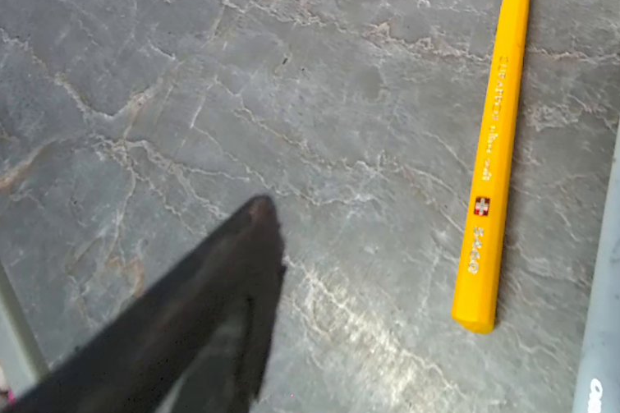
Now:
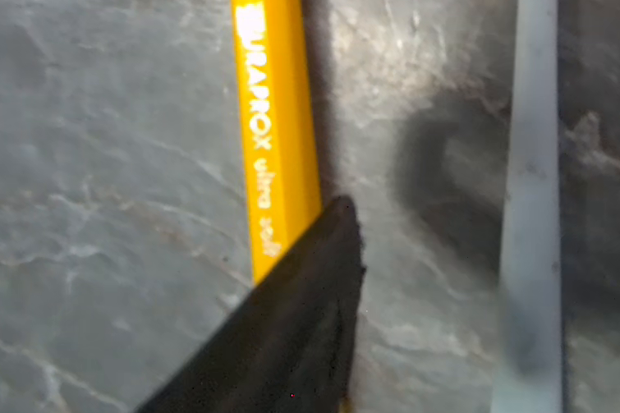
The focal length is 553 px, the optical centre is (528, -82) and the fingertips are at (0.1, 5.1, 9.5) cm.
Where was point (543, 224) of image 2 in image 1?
out of view
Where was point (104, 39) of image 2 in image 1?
[416, 76]
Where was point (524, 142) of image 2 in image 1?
out of view
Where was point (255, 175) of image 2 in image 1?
[487, 134]
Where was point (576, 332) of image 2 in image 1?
out of view
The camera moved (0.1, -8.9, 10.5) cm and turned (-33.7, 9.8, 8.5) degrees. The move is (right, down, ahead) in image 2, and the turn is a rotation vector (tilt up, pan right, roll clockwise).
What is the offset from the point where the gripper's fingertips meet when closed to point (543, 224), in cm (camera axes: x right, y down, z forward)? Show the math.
Match in image 1: out of view, so can't triangulate
Depth by eye ~ 9.8 cm
Right of the camera ~ 0.3 cm
Down from the camera ~ 5.1 cm
From the fingertips = (right, down, depth) - fingertips = (0.3, 5.1, 9.8) - (0.1, 5.1, 9.5) = (0.2, 0.0, 0.3) cm
Is that point where the fingertips would close? yes
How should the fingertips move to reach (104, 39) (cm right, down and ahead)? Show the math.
Match in image 1: (416, 76)
Lens distortion: small
With the camera's turn undone = (416, 76) rotated by (33.7, -9.8, -8.5) degrees = (312, -235)
Shift in y = -235 - 39 = -274 px
Pixels from centre = -235 - (-82) = -153 px
Depth = (focal length * move down - pixels from centre * move ahead) / shift = (553 * (-8.9) - (-153) * 10.5) / (-274) = (-4921.7 - (-1606.5)) / (-274) = -3315.2 / (-274) = 12.1 cm
Right of the camera = (x - centre x) * depth / focal length = (104 - 528) * 12.1 / 553 = -9.3 cm
Down from the camera = (y - centre y) * depth / focal length = (39 - (-82)) * 12.1 / 553 = 2.6 cm
From the fingertips = (right, down, depth) - fingertips = (-9.3, 2.6, 12.1) - (0.1, 5.1, 9.5) = (-9.4, -2.5, 2.6) cm
Is that point where the fingertips would close? no
